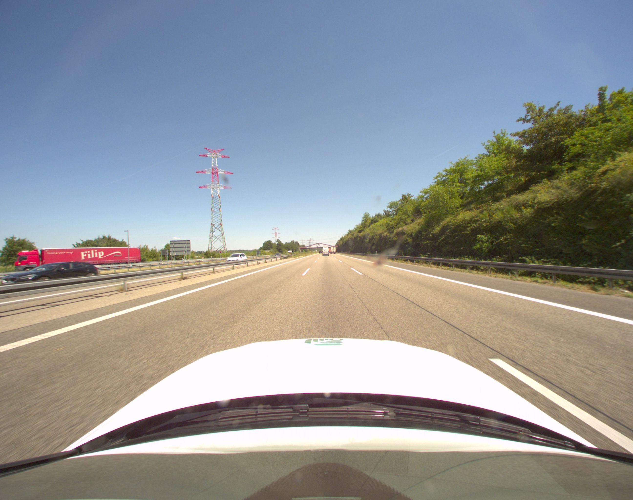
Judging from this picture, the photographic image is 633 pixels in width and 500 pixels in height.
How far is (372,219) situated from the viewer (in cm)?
7872

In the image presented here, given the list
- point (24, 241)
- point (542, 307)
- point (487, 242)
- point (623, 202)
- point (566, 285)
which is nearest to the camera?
point (542, 307)

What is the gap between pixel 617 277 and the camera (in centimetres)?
780

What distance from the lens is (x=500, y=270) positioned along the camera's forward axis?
15.2 meters

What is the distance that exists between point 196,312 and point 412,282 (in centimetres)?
886

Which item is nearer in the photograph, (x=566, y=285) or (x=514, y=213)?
(x=566, y=285)

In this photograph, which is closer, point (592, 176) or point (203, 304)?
point (203, 304)

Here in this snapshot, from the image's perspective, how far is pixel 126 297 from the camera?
8293 mm

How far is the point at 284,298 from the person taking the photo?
7765 millimetres

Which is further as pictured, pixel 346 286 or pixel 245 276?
pixel 245 276

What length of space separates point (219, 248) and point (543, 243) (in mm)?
72165

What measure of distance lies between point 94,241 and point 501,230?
245ft

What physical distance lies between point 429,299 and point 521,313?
7.16 ft

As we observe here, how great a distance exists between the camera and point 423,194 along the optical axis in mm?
42653

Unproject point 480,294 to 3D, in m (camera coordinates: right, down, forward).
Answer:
(5.28, 1.51, 7.84)

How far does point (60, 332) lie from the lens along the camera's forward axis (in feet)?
15.0

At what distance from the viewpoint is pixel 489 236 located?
57.8 feet

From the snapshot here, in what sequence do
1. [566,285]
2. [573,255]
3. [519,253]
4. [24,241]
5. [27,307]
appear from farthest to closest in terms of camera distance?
[24,241]
[519,253]
[573,255]
[566,285]
[27,307]

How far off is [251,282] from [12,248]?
7410 cm

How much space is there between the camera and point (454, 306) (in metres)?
6.28

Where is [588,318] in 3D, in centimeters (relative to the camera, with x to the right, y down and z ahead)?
(569, 148, 504)

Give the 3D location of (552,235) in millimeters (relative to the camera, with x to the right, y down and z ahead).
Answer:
(12981, -695, 13263)

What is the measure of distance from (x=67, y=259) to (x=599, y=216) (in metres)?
67.0
